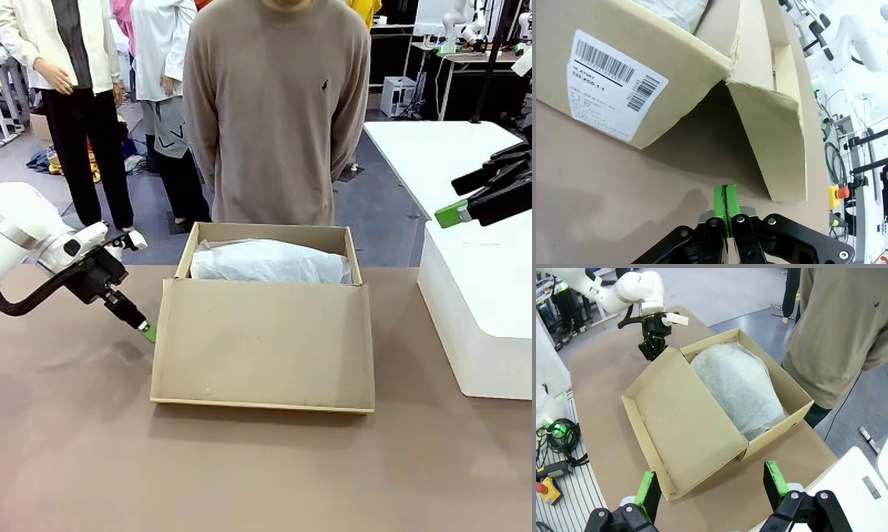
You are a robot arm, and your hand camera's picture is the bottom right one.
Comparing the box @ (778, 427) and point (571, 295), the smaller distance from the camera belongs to the box @ (778, 427).
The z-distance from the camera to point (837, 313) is 34.9 cm.
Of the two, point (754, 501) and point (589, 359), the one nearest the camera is point (754, 501).
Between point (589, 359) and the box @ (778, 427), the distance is 84.6 cm.
